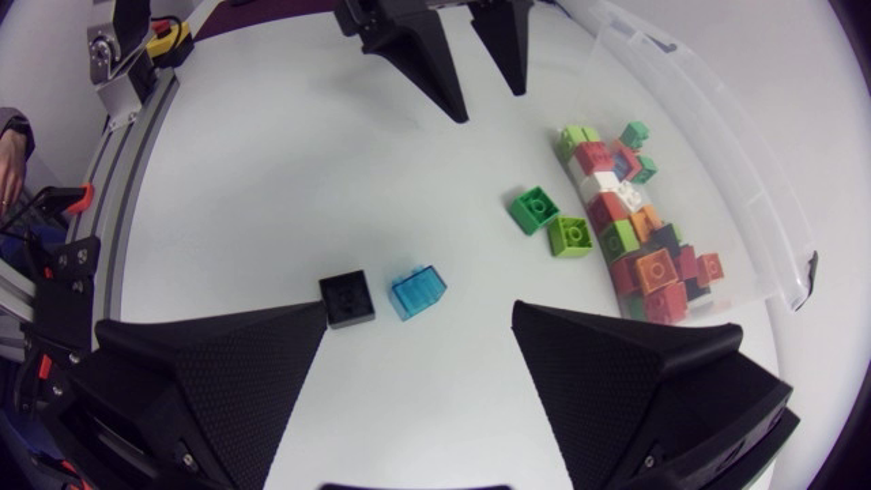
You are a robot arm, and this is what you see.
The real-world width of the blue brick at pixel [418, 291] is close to 2.4 cm.
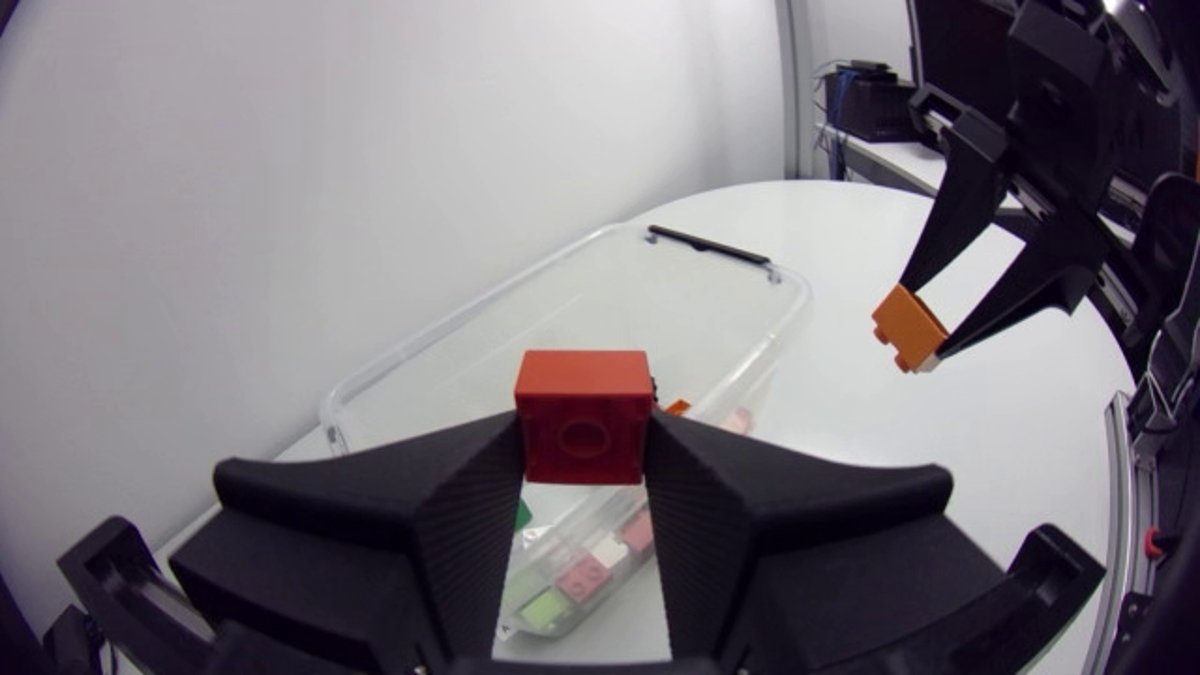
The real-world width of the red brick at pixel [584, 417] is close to 2.9 cm.
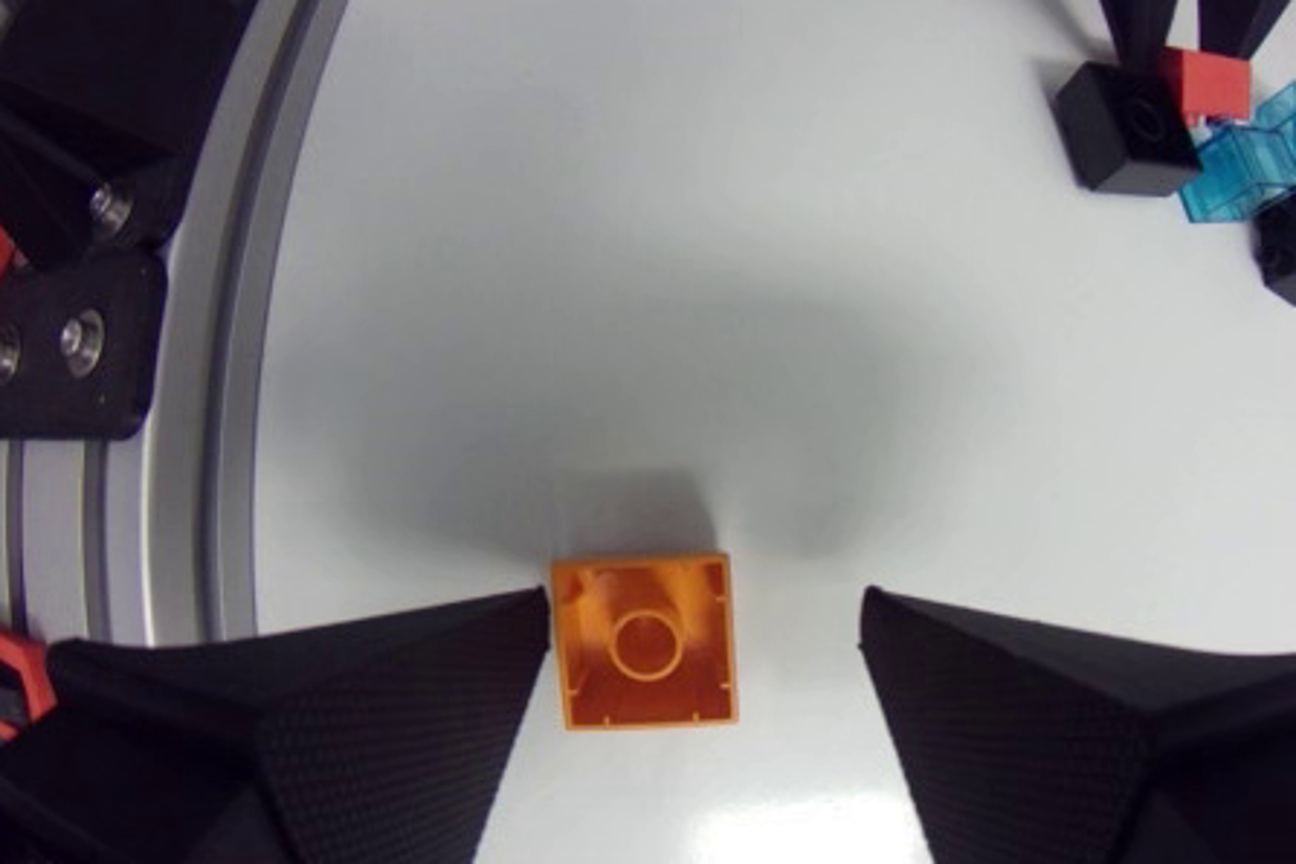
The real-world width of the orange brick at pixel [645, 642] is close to 3.2 cm.
